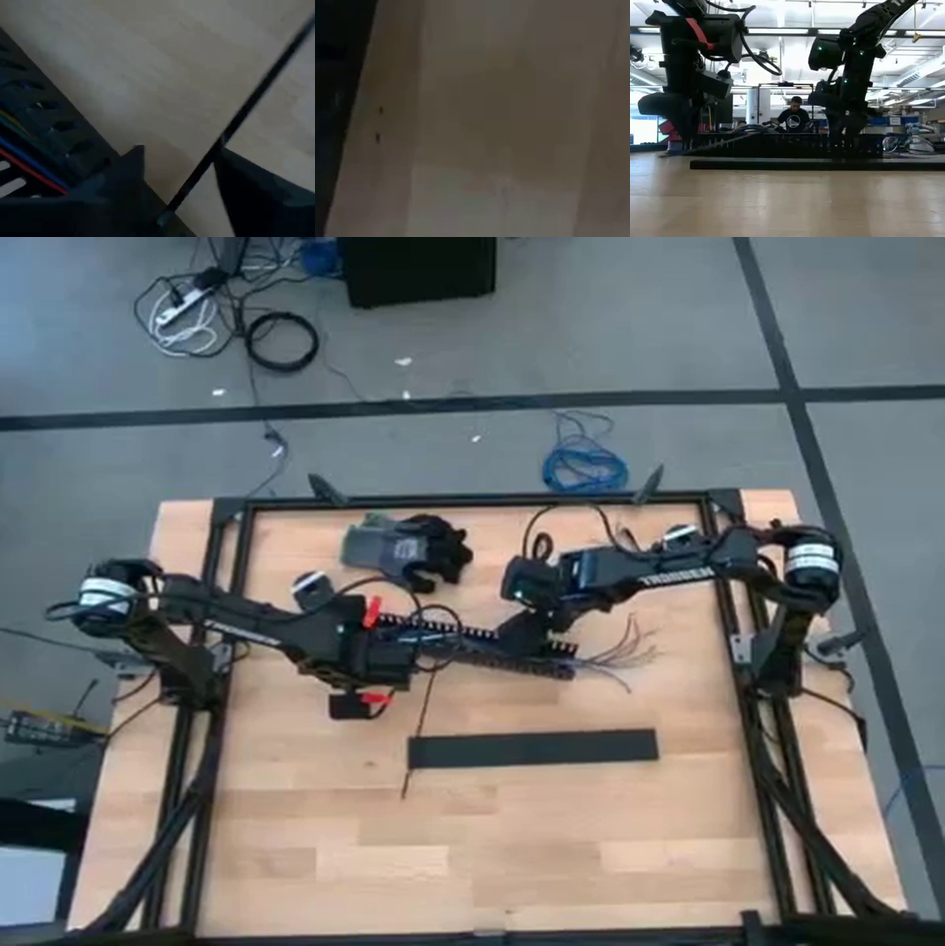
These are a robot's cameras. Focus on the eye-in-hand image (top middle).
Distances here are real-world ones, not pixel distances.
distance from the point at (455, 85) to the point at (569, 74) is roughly 1.0 inches
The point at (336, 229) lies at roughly 5.9 inches from the camera.
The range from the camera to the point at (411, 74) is 5.3 inches.
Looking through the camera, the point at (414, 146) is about 5.4 inches away.
